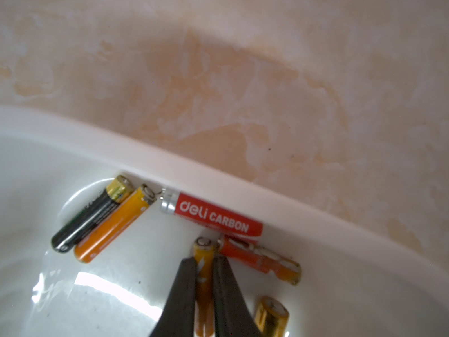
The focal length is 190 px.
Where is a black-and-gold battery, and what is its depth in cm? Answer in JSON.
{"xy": [91, 215], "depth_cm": 8.7}
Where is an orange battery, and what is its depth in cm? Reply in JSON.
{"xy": [111, 224], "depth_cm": 8.6}
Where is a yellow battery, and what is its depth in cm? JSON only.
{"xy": [204, 244], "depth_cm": 9.1}
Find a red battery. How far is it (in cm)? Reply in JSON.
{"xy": [217, 217], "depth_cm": 8.6}
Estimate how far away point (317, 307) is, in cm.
10.3
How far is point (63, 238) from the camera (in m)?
0.086
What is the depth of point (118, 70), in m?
0.098
